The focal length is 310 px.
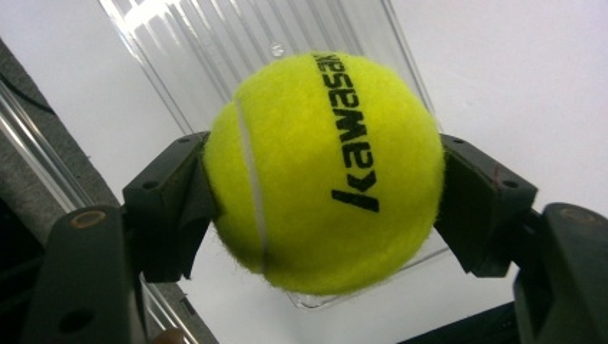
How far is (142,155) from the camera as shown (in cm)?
21.2

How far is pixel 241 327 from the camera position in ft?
0.839

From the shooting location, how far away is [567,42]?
19.1cm

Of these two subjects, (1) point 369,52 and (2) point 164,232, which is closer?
(2) point 164,232

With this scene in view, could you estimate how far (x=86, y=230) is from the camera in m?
0.068

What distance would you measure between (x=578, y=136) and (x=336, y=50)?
0.175 meters

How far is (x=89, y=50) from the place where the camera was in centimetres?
19.2

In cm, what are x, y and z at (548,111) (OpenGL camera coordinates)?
(16.2, 4.1, -20.4)

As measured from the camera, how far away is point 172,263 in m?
0.078

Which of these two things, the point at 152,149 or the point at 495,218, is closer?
the point at 495,218

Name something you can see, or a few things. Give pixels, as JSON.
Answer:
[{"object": "yellow tennis ball", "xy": [323, 172]}]

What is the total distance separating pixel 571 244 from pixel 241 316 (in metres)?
0.240

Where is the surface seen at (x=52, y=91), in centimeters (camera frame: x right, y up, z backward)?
(-16.2, 5.2, -19.9)

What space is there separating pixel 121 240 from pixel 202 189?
0.024 metres

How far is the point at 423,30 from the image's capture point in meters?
0.189

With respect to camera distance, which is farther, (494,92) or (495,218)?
(494,92)

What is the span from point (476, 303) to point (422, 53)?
19.9cm

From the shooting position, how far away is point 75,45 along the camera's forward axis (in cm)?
19.1
